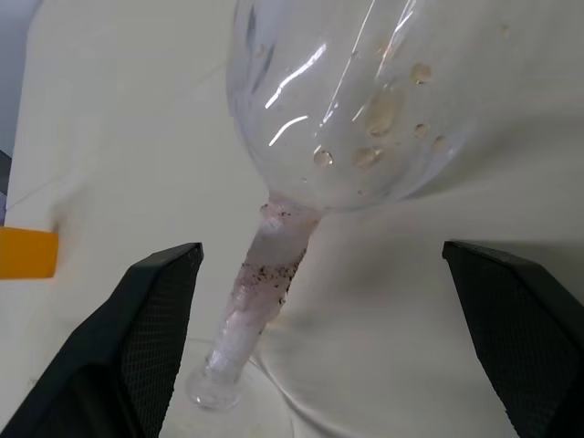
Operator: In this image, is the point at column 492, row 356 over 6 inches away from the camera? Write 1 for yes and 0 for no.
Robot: 0
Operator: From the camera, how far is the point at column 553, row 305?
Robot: 2.5 inches.
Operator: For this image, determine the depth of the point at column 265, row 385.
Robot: 6.5 inches.
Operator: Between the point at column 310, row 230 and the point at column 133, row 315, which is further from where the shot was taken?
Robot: The point at column 310, row 230.
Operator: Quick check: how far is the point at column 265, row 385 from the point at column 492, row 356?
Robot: 4.4 inches.
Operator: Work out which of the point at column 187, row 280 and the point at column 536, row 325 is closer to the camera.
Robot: The point at column 536, row 325.
